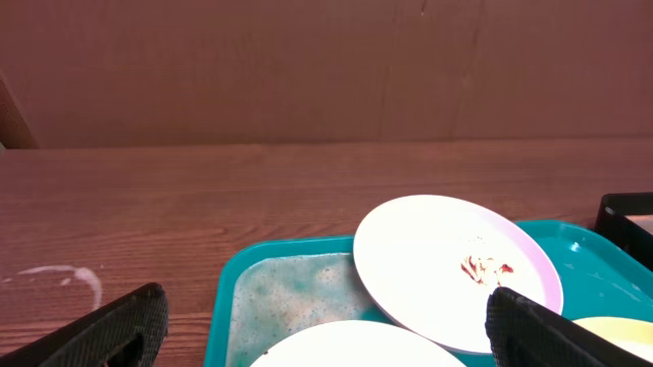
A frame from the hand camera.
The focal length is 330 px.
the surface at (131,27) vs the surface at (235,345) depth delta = 25.1 centimeters
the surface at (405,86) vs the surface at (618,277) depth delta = 25.3 centimeters
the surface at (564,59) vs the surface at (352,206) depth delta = 13.8 centimeters
